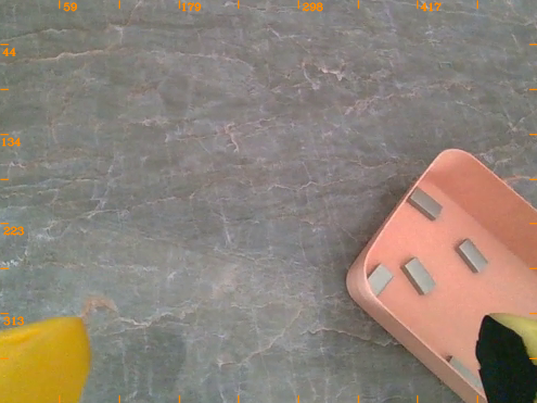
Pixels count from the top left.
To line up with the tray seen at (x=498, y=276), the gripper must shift right.
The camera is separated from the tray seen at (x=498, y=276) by 0.316m.
